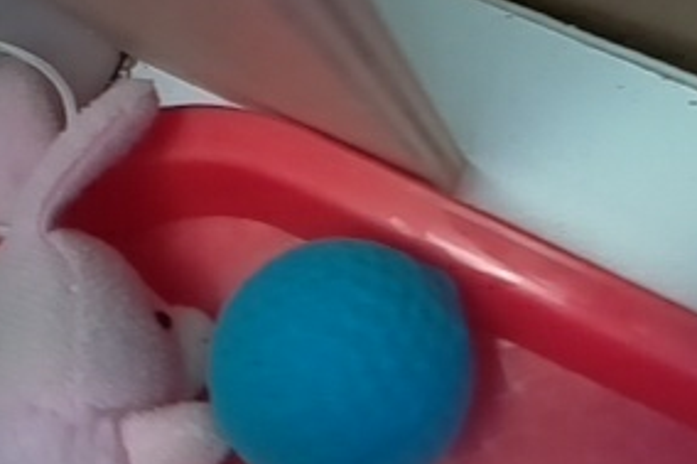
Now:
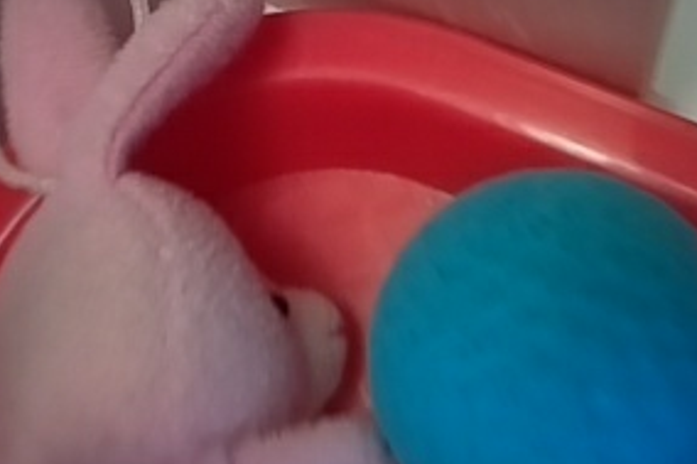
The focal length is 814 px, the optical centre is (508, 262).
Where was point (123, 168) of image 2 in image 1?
[51, 226]
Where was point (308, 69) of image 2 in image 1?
[192, 152]
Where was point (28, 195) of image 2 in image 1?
out of view
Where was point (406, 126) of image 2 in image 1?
[267, 193]
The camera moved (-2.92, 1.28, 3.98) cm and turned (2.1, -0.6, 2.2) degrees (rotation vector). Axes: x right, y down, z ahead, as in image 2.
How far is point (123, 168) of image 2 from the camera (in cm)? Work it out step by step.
Same point in image 1: (51, 226)
Lens distortion: too large to triangulate
Depth ≈ 9.4 cm
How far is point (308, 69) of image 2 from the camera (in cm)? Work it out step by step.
Same point in image 1: (192, 152)
Lens distortion: small
Corrected for the turn = (192, 152) rotated by (-2.1, 0.6, -2.2) degrees = (200, 195)
Parallax in y = 195 − 69 = 126 px
Pixels from centre = 195 − 262 = -67 px
Depth = (focal length × move down − pixels from centre × move ahead) ÷ parallax = (814 × 1.28 − (-67) × 3.98) ÷ 126 = (1041.92 − (-266.66)) ÷ 126 = 1308.58 ÷ 126 = 10.4 cm
